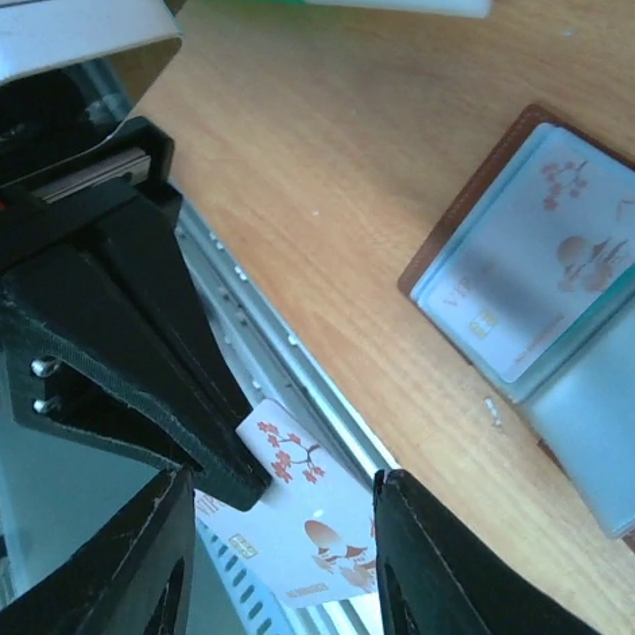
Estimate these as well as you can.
If the hand keeps moving straight where it points, how far until the fingertips are level with the card holder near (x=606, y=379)?
Approx. 9.2 centimeters.

Which way must you shift to be aligned with the card holder: left or right?
Confirmed: right.

